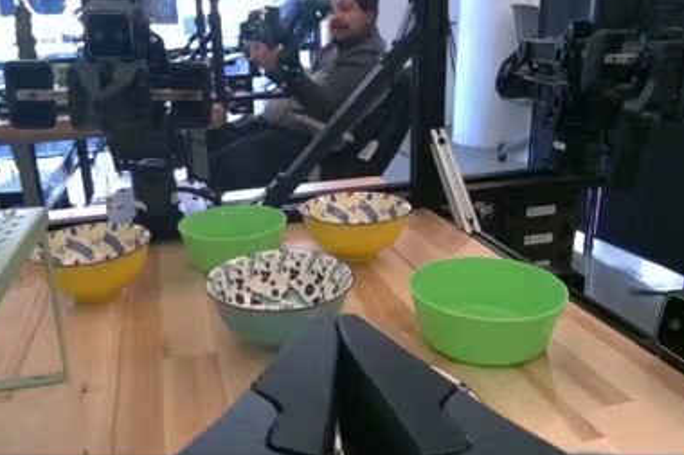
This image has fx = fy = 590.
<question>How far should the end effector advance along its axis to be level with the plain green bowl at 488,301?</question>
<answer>Around 368 mm forward.</answer>
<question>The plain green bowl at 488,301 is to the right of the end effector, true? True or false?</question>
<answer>true</answer>
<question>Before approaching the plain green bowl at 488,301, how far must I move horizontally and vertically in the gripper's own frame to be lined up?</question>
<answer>Go 169 mm right and 167 mm down.</answer>
